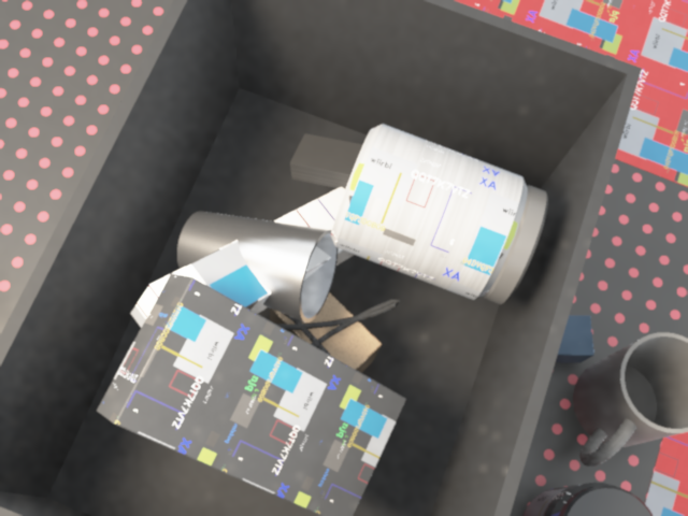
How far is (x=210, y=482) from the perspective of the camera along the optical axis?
67.2cm

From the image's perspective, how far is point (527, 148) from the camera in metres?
0.693

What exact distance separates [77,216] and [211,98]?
0.224 metres

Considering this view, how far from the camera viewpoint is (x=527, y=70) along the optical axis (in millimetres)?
595

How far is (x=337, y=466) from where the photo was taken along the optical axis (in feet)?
1.777

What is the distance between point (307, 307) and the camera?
24.04 inches

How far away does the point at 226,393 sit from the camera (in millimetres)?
500

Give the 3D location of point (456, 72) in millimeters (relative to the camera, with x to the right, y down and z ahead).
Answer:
(83, -136, 629)

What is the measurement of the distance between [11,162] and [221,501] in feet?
1.127

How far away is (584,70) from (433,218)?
0.488 feet

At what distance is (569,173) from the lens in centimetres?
63.4

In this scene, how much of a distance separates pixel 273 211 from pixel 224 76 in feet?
0.397

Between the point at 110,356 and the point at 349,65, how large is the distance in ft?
0.986

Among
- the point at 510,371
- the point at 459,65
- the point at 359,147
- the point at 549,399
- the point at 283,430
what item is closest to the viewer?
the point at 283,430

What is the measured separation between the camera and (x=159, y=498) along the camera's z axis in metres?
0.666

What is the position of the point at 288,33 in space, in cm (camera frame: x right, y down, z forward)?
(-4.3, -17.4, 66.4)

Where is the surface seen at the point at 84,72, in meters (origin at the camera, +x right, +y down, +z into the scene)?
(-0.235, -0.168, 0.776)

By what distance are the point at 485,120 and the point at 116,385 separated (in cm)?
35.4

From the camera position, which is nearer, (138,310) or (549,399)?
(138,310)

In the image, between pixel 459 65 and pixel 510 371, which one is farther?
pixel 459 65

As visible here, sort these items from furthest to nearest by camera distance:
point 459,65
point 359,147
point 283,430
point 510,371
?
point 359,147 → point 459,65 → point 510,371 → point 283,430

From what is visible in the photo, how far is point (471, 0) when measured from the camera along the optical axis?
173.3cm
